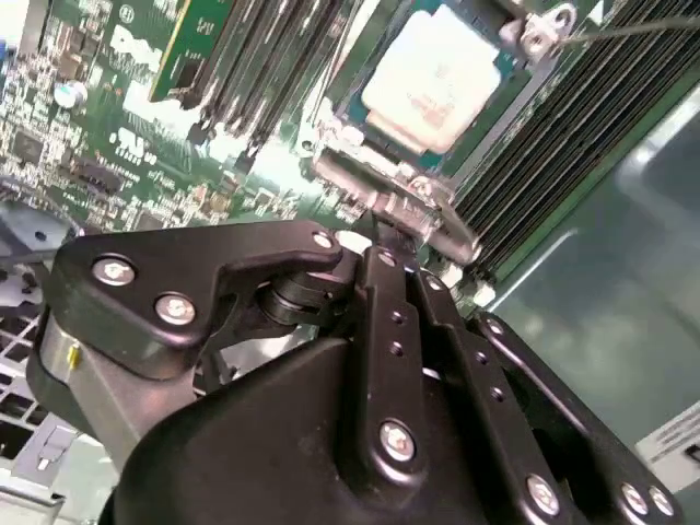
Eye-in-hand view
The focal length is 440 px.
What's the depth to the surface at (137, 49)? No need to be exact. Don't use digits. seventeen centimetres
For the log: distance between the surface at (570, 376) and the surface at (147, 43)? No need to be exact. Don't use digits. twenty-one centimetres
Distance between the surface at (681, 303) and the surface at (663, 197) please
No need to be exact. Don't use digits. five centimetres
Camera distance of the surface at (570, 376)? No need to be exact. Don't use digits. sixteen centimetres
